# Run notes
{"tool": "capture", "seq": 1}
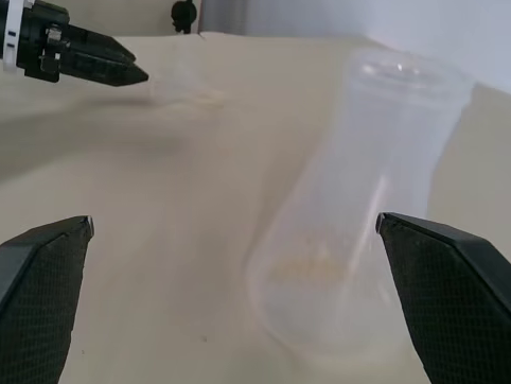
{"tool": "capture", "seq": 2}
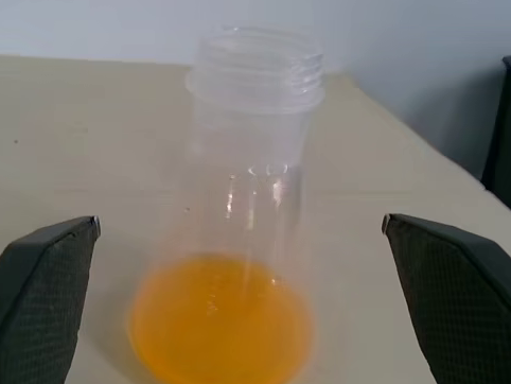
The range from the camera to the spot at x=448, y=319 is 77 millimetres.
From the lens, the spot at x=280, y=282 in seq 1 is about 226 millimetres away.
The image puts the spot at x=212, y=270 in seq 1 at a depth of 226 millimetres.
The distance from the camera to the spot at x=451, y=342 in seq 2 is 76 millimetres.
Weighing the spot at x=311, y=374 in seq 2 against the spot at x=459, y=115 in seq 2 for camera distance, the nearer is the spot at x=311, y=374 in seq 2.
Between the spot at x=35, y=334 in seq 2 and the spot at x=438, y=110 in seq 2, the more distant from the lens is the spot at x=438, y=110 in seq 2.
